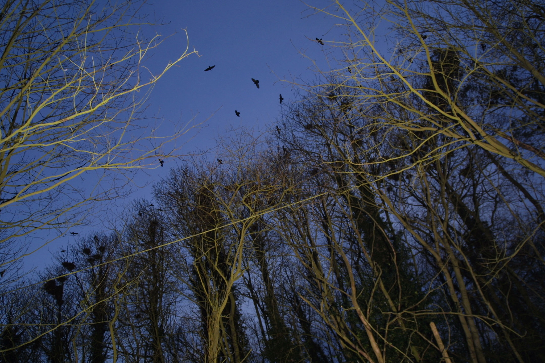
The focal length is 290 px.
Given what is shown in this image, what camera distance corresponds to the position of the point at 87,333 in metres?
12.9

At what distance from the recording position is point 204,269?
5465 mm

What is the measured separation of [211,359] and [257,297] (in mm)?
9594

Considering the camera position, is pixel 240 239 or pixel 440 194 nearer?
pixel 240 239

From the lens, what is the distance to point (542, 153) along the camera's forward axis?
2807 mm

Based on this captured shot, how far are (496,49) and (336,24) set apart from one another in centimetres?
207

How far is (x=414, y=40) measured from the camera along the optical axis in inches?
149

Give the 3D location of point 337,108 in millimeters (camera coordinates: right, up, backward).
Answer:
(818, 909, -3641)

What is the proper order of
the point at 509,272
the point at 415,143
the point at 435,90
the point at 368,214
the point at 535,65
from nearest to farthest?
the point at 435,90 < the point at 535,65 < the point at 368,214 < the point at 415,143 < the point at 509,272

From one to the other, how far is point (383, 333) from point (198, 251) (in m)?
4.95

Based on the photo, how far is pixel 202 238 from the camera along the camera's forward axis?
5.73 meters

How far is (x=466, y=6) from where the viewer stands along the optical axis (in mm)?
3094

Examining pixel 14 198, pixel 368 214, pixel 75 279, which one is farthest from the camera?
pixel 75 279

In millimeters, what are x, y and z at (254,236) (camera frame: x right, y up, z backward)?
(-817, -2480, -13031)

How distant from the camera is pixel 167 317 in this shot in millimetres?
12578

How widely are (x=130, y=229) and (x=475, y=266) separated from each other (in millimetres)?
13703

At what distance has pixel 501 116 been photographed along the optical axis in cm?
614

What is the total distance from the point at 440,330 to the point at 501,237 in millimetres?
4113

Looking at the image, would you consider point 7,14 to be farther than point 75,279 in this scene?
No

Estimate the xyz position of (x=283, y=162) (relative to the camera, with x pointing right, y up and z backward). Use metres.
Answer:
(0.26, 0.46, -6.93)

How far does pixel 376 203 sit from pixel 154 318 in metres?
9.28

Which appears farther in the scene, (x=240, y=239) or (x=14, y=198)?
(x=240, y=239)

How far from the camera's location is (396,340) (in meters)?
7.26
